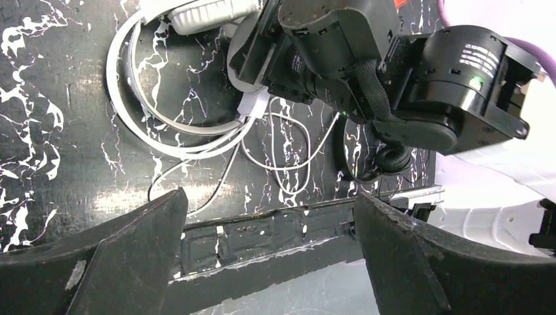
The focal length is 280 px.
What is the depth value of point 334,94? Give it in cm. about 24.3 cm
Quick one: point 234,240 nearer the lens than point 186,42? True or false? false
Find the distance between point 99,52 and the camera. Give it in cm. about 30.8 cm
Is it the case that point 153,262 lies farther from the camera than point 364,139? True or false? false
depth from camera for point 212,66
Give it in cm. about 38.4 cm
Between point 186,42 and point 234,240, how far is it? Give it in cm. about 28.5 cm
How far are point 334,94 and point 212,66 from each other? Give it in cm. about 20.8 cm
